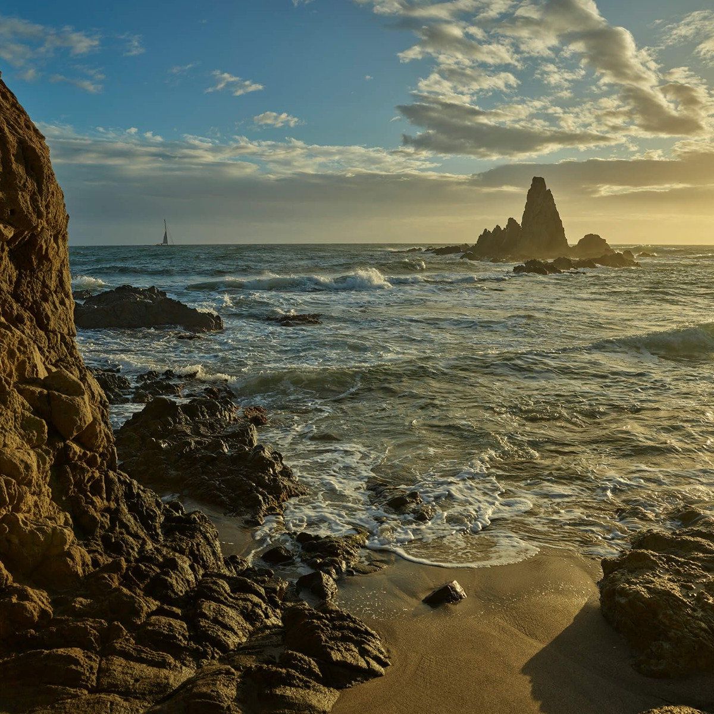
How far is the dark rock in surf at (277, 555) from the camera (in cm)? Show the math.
Opposite edges: (261, 556), (294, 556)
True size ≈ 29.7 cm
Apparent size = 294 - 261 = 33 px
Focal length ≈ 590 px
Depth = focal length × true size / apparent size = 590 × 29.7 / 33 = 531.0 cm
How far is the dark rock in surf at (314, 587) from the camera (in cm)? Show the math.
Opposite edges: (299, 577), (335, 594)
True size ≈ 32.6 cm
Apparent size = √((335 - 299)² + (594 - 577)²) = 40 px
Depth = focal length × true size / apparent size = 590 × 32.6 / 40 = 480.9 cm
